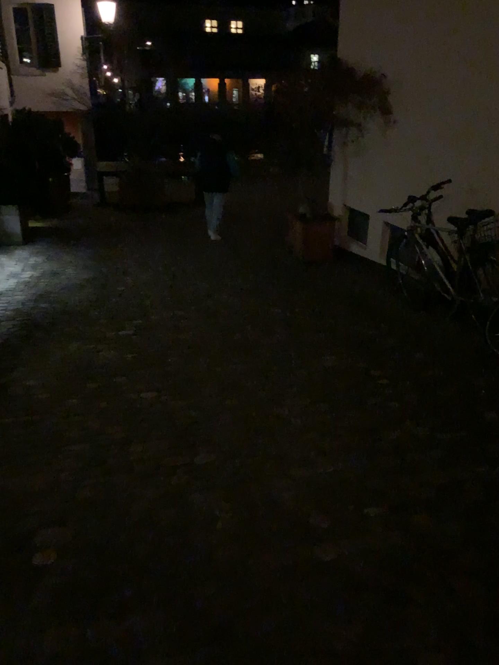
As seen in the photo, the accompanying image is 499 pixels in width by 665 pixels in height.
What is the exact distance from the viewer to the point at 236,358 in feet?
12.5

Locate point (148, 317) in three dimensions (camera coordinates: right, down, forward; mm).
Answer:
(-859, -71, 4727)

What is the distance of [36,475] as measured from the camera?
94.5 inches

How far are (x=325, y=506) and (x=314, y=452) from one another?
44 cm

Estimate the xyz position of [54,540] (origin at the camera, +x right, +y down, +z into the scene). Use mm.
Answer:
(-704, 781, 2004)

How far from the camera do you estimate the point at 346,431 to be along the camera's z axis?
112 inches

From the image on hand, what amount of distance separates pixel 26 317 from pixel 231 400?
7.75 ft

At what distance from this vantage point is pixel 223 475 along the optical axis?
2434 millimetres

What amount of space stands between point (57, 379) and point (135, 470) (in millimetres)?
1223

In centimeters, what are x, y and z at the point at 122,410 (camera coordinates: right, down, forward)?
(-69, 47, 302)

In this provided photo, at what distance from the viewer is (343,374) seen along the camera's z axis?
3.60m

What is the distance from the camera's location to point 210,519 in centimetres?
213

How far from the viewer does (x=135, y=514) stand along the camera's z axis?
2154 mm

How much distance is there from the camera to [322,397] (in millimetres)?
3242

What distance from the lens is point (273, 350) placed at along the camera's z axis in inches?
157
